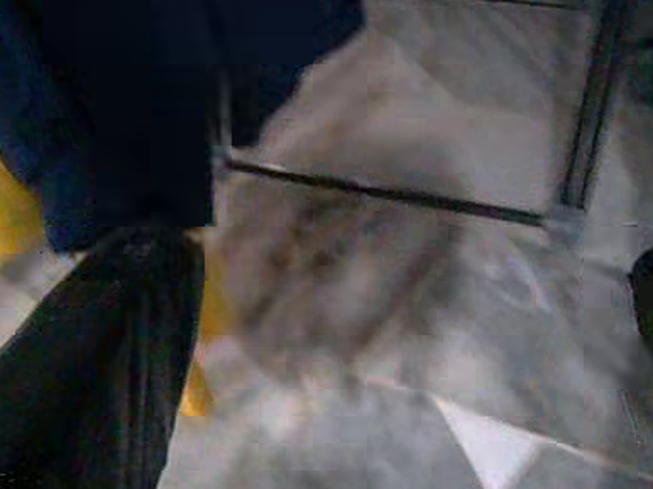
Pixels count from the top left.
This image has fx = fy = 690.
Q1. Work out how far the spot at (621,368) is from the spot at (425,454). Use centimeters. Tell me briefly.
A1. Approximately 27.2 centimeters.

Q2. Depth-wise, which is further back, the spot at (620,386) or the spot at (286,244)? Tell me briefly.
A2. Probably the spot at (286,244).

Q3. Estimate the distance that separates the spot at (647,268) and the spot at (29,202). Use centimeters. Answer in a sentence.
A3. My estimate is 41.7 centimeters.

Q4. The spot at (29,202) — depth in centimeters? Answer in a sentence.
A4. The spot at (29,202) sits about 44.2 centimeters away.

